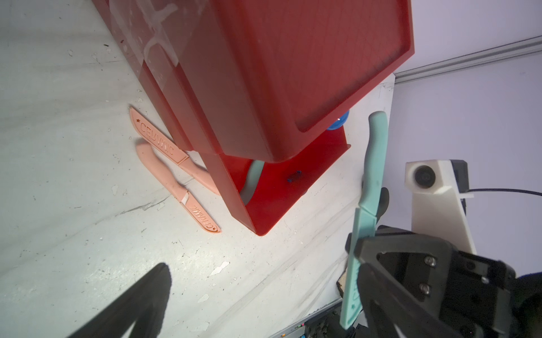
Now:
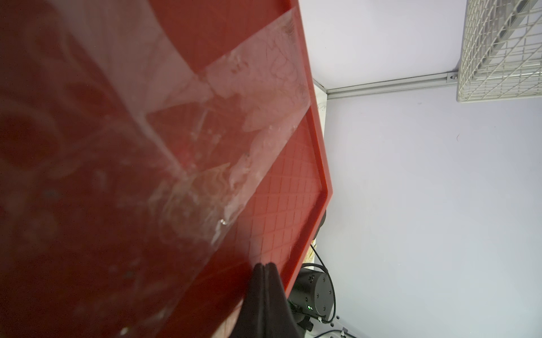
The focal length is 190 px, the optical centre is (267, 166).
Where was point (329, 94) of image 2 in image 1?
[397, 77]
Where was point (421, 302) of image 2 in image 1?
out of view
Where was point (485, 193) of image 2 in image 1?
out of view
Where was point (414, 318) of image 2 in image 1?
out of view
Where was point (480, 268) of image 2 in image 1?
out of view
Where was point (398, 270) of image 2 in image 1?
hidden
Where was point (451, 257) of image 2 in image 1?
out of view
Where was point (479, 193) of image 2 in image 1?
out of view
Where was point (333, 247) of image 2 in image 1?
hidden
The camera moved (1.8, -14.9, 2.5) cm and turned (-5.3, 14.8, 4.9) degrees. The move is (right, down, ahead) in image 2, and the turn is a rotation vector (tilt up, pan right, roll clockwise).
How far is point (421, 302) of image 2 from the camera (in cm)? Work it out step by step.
Match in image 1: out of view, so can't triangulate
Depth by eye ≈ 61.0 cm
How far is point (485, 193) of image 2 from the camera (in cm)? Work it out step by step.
Match in image 1: out of view, so can't triangulate
Depth by eye ≈ 52.9 cm
